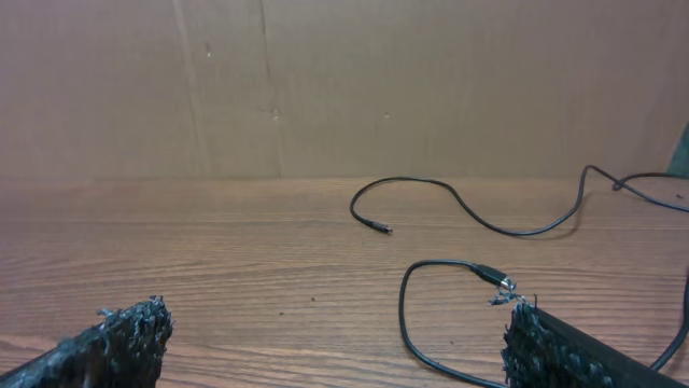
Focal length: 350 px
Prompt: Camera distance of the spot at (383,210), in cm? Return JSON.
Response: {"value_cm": 52.3}

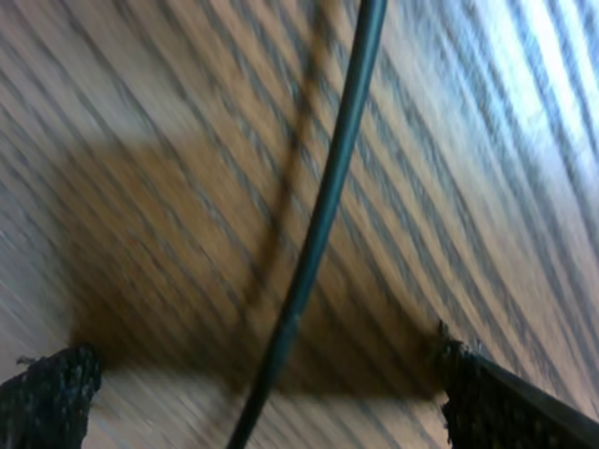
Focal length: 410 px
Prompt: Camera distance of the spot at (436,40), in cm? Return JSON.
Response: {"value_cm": 7.1}

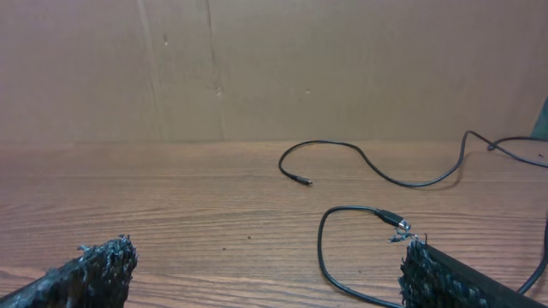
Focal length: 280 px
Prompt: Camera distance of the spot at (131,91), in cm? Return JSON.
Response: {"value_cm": 62.6}

